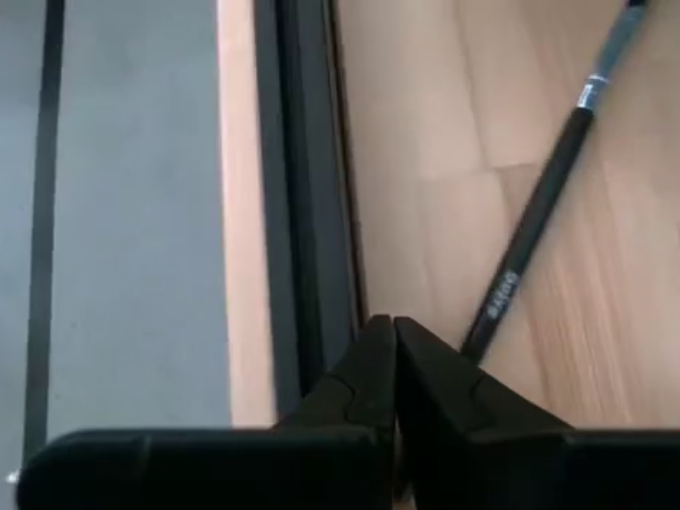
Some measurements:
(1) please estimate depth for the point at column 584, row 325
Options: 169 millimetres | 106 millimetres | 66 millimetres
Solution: 106 millimetres
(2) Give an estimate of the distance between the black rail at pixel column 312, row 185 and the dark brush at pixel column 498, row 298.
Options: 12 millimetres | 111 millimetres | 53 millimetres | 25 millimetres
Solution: 53 millimetres
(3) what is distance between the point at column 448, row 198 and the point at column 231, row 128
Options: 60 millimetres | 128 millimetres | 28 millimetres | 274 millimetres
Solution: 60 millimetres
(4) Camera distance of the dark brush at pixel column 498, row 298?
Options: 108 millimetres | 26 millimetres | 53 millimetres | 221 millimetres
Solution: 108 millimetres
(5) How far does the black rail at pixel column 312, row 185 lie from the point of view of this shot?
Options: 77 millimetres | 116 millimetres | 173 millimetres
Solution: 116 millimetres
